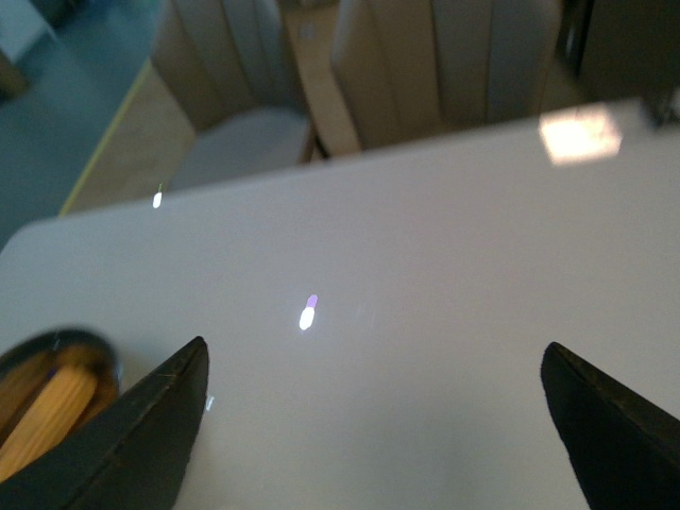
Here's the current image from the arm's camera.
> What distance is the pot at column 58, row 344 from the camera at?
0.467 m.
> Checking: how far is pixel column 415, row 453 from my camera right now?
0.403 m.
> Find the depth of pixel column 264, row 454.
0.443 m.
